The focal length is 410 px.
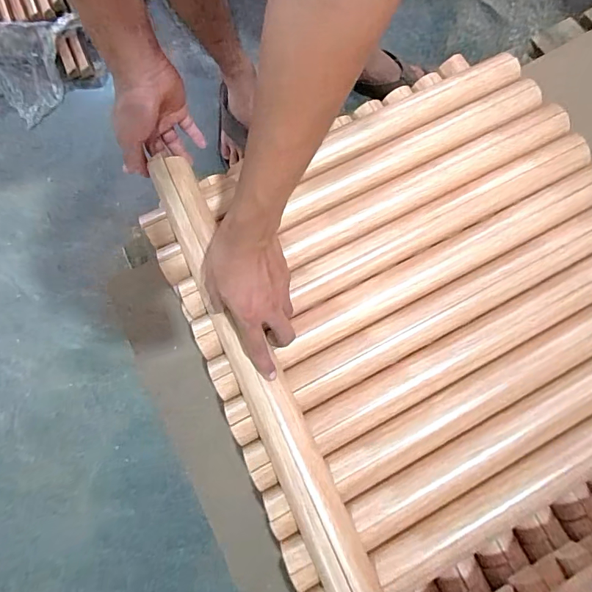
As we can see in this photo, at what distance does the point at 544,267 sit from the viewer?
49.6cm

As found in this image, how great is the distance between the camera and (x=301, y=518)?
44.3 centimetres

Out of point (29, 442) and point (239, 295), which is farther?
point (29, 442)

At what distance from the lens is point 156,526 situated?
691 millimetres

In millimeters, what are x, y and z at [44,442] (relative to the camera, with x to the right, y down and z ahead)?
(-402, 227, 719)

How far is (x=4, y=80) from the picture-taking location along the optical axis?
2.695 ft

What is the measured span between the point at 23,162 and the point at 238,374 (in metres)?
0.682

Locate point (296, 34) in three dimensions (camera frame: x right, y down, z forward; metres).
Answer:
(0.001, -0.156, 0.229)

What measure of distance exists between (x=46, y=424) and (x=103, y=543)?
205 mm

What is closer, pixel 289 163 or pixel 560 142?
pixel 289 163

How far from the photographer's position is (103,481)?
2.284ft

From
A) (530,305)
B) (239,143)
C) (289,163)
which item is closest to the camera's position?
(289,163)

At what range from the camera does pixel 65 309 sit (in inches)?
29.87

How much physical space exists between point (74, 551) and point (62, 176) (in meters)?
0.635

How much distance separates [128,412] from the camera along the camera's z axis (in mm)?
719

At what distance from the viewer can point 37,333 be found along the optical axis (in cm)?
75.3

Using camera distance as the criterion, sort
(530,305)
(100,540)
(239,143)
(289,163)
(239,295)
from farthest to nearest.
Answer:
(239,143) > (100,540) > (530,305) > (239,295) > (289,163)

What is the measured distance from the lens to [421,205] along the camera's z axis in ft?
1.699

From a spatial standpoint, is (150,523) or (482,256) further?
(150,523)

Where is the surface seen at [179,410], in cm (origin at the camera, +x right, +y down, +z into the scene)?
(-15.1, 14.3, 57.4)

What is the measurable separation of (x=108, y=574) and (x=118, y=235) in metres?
0.529

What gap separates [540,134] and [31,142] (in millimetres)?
909

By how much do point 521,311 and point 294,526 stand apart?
0.350 meters
